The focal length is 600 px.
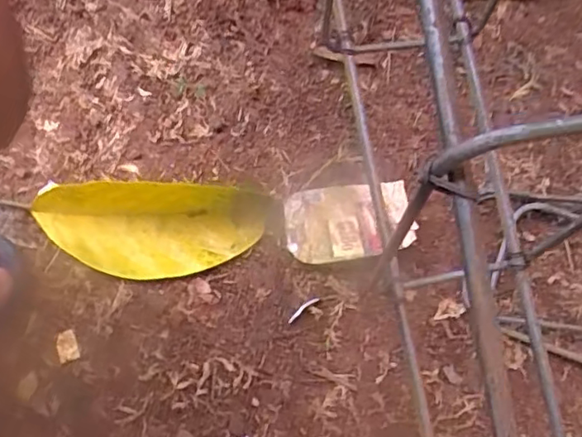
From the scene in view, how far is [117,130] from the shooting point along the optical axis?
528 mm

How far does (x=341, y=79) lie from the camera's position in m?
0.550

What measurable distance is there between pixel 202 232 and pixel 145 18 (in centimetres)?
22.2

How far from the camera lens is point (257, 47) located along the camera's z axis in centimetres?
55.7

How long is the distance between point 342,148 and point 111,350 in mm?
263

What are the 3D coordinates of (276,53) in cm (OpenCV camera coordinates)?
(-1.4, -15.5, 56.0)

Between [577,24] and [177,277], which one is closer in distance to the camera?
[177,277]

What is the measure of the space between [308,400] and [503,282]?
19.3cm

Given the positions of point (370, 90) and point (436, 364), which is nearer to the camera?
point (436, 364)

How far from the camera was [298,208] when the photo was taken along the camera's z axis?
1.662ft

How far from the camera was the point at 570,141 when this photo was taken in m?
0.541

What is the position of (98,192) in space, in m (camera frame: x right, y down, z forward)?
(-0.150, -0.020, 0.465)

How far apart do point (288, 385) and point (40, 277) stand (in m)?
0.222

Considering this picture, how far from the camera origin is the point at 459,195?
18.9 cm

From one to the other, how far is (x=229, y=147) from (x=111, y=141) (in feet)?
0.342

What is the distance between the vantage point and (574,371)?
493 mm

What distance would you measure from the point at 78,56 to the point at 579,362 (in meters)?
0.515

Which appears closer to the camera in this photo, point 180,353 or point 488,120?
point 180,353

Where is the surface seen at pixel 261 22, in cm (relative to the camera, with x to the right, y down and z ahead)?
(-2.8, -18.4, 56.2)

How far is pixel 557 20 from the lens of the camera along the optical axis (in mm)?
577

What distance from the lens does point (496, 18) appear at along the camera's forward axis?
56.2cm
